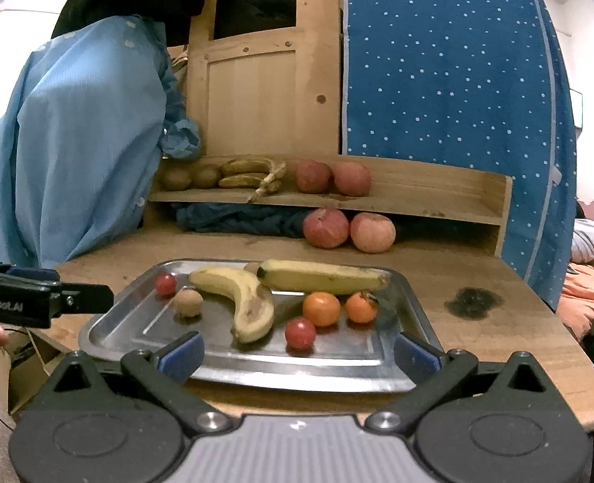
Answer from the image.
1. What's the depth to point (59,248)?
~377 mm
2. What's the depth to point (117,170)?
~452 mm
3. What's the depth to point (251,152)?
~608 mm
4. What's the depth to point (363,119)?
~528 mm
